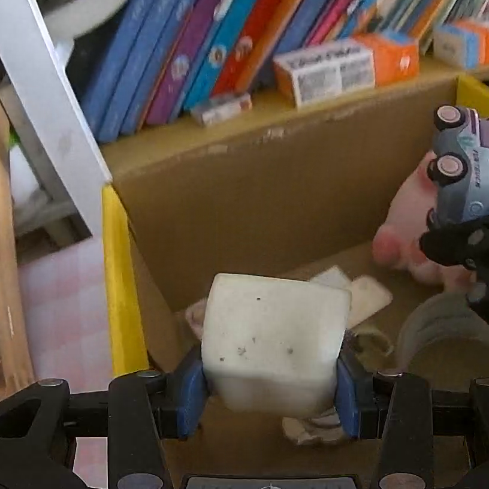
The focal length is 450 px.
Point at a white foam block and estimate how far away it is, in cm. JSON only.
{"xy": [275, 338], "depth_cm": 13.7}
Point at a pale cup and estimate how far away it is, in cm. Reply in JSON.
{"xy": [470, 341], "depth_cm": 25.1}
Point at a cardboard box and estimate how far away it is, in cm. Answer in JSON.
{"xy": [272, 192], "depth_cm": 27.1}
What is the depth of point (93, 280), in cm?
35.3
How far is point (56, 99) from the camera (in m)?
0.31
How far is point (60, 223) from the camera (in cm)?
44.3
